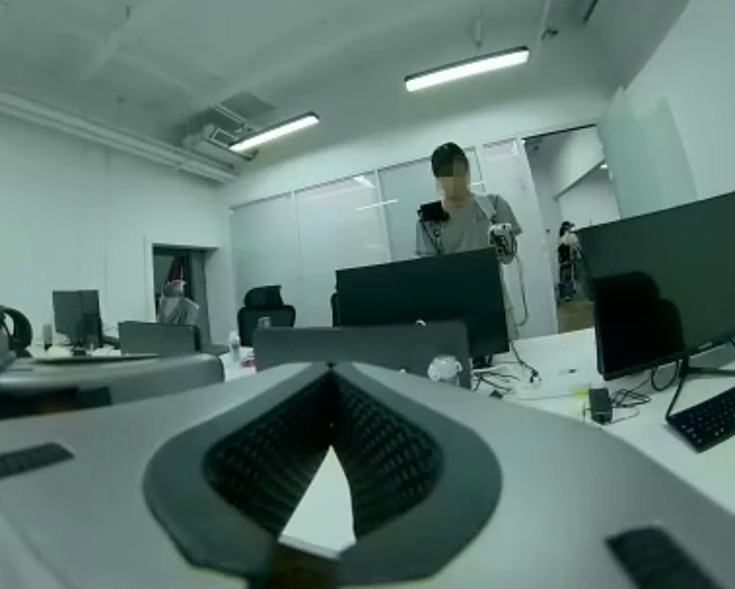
Q: i need the depth for point [341, 84]
A: The z-distance from the camera to point [341, 84] is 3.13 m.
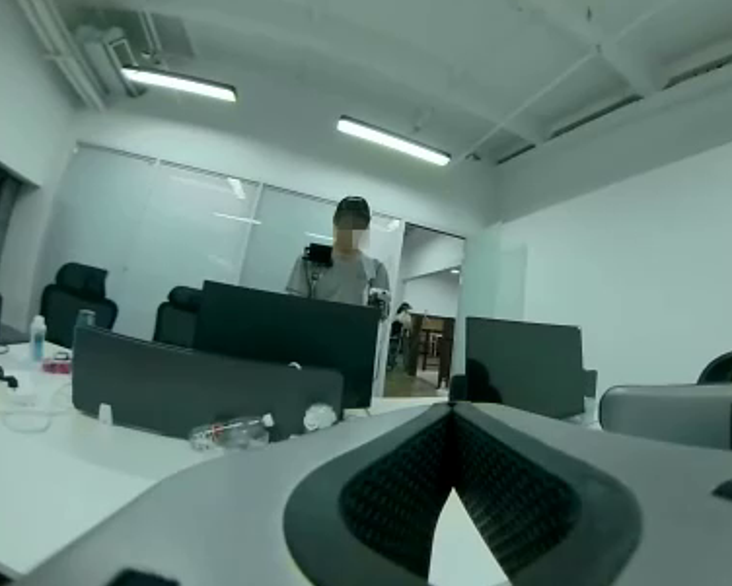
Q: i need the depth for point [440, 86]
A: The z-distance from the camera to point [440, 86] is 2.45 m.
